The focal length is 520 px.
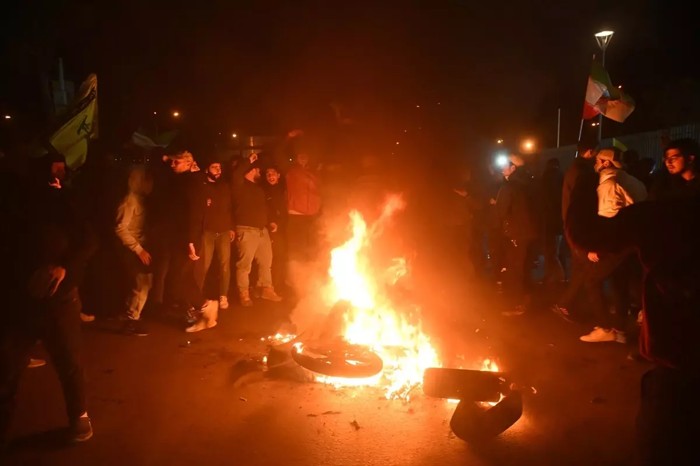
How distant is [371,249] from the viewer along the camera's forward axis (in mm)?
7348

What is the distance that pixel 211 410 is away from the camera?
452 cm

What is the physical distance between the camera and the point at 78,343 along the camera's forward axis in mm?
3865

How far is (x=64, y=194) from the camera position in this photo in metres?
3.77

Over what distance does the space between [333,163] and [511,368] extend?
18.3ft

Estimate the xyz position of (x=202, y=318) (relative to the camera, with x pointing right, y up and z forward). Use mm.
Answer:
(-1938, -1124, 6789)

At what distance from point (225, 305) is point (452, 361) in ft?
12.5

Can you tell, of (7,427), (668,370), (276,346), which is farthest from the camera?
(276,346)

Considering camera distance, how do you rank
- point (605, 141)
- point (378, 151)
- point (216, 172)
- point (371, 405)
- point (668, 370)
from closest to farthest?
point (668, 370), point (371, 405), point (216, 172), point (378, 151), point (605, 141)

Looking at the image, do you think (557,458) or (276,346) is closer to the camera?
(557,458)

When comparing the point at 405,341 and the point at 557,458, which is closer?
the point at 557,458

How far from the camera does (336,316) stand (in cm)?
600

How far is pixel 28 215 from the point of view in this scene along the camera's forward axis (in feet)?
11.8

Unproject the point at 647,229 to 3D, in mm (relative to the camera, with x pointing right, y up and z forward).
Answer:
(1494, 16, 2590)

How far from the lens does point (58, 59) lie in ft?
51.3

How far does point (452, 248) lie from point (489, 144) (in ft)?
9.63

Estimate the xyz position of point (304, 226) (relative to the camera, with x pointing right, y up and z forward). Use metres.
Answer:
(-0.76, 0.11, 8.52)

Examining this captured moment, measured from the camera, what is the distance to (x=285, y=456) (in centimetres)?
378

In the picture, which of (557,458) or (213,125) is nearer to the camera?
(557,458)

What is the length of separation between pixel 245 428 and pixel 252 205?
13.5 feet

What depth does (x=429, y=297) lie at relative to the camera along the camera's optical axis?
7.50 metres

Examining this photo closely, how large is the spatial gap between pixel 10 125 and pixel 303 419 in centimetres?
342

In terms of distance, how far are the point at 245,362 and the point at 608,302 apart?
526 cm
